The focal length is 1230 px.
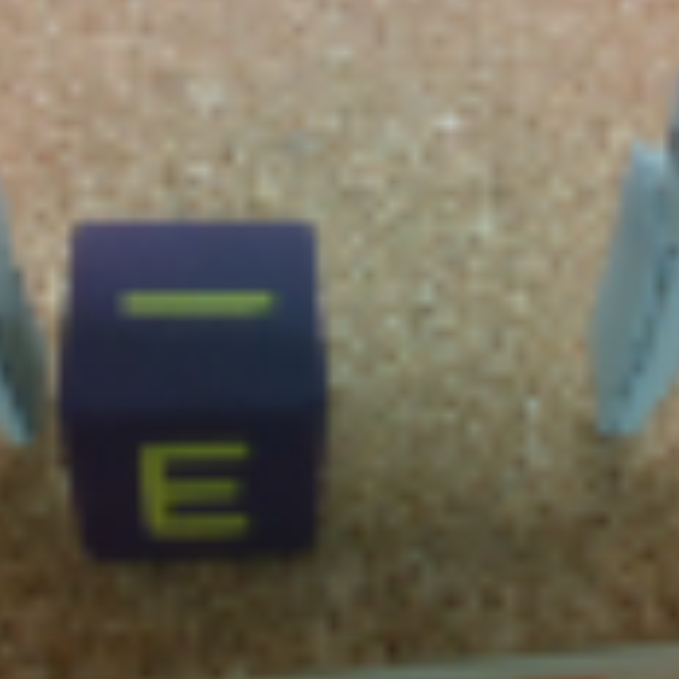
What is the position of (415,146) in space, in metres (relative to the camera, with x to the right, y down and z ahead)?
(0.015, -0.039, 0.245)

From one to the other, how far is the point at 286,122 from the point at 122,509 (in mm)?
105

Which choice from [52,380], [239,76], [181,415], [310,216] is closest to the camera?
[181,415]

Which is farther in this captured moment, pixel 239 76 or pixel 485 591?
pixel 239 76

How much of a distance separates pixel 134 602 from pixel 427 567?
0.043m

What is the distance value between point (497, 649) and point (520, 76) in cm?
13.4

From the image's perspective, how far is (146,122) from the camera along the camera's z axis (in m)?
0.245

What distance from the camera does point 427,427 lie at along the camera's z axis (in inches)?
7.83

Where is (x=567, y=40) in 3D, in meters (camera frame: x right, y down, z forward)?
(0.050, -0.066, 0.272)

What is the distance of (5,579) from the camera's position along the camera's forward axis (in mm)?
176

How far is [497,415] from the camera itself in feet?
0.660

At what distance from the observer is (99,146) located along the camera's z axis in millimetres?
239

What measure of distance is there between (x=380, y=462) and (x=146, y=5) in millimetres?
130

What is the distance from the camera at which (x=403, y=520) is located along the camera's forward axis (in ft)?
0.613

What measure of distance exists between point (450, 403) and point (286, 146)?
0.229ft

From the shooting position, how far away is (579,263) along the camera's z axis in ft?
0.740

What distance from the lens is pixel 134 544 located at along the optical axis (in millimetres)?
175

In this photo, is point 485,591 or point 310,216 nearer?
point 485,591

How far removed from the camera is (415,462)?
194mm

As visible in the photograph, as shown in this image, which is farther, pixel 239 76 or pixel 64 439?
pixel 239 76

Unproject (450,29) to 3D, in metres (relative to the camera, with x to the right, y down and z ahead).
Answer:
(0.025, -0.069, 0.273)

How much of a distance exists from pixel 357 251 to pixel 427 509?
5.7 cm

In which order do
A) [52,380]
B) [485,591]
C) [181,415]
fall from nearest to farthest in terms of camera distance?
[181,415], [485,591], [52,380]
